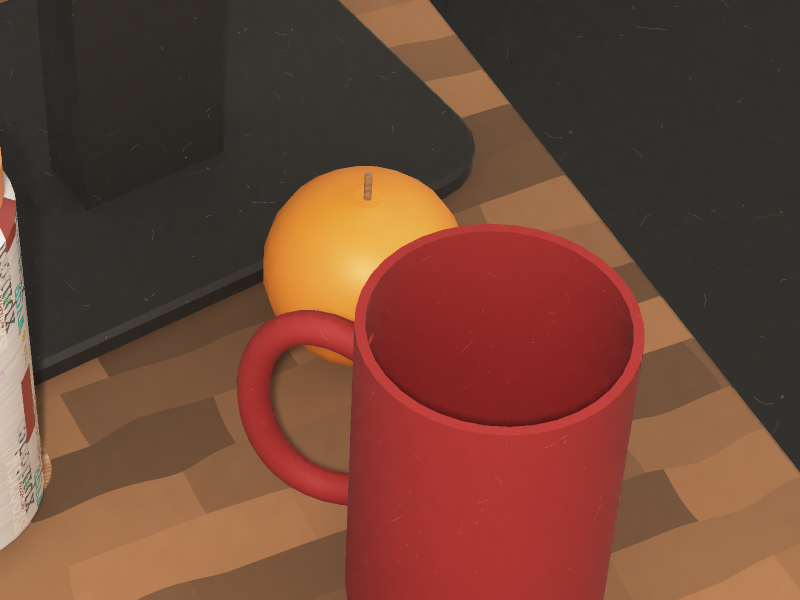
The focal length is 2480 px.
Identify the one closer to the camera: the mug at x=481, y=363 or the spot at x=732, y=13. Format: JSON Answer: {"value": "mug at x=481, y=363"}
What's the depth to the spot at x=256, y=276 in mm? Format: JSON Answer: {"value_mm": 833}
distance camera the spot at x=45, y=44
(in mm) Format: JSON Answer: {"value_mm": 815}
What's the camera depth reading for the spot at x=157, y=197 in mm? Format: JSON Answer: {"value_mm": 852}
